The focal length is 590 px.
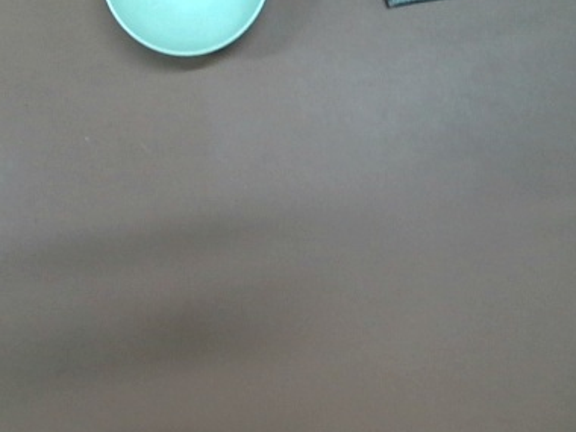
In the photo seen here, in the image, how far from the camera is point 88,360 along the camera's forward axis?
544 millimetres

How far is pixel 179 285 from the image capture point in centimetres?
53.6

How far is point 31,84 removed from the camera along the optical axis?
52.0cm

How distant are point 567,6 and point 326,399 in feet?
1.299

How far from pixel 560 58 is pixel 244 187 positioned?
0.286m

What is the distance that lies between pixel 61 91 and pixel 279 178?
0.693ft

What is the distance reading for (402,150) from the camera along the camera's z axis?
520mm

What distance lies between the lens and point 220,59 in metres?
0.515

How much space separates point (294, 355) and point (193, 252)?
0.134 meters

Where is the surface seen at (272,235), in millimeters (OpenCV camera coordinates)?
(-15, 18, 529)

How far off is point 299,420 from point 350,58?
332 millimetres

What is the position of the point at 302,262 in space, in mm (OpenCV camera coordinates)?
(12, 43, 532)

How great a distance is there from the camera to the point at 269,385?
1.783 feet

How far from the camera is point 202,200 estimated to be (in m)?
0.527

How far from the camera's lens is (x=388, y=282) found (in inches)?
20.95

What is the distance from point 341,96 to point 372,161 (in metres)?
0.062

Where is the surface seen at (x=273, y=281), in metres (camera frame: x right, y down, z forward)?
(-0.014, 0.060, 0.534)

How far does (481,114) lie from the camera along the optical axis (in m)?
0.516
